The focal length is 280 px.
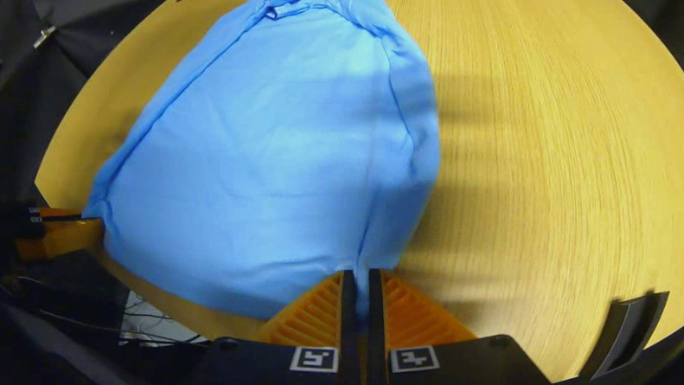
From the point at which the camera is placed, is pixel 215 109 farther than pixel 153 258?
Yes

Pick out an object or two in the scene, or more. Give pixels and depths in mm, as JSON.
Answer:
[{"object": "table", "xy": [565, 145], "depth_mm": 142}]

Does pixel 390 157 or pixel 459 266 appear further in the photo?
pixel 390 157

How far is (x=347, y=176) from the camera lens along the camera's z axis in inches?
6.85

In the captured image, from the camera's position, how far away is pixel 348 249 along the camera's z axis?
0.158m

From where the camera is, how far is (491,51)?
183 mm

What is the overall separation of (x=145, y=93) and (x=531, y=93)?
1.439 ft

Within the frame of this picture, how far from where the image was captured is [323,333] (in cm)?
9.1

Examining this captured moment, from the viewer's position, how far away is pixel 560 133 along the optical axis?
146mm

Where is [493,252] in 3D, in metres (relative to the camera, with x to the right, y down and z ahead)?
(0.084, 0.041, 0.137)

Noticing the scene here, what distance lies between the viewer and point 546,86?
0.160 m

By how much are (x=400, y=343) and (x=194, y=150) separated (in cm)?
22.0

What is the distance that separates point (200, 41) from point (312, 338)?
1.356ft

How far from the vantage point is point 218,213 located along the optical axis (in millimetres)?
185

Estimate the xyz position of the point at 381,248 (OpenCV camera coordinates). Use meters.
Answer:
(0.022, 0.036, 0.152)

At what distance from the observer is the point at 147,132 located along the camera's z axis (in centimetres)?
24.3

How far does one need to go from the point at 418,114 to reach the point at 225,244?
166 millimetres
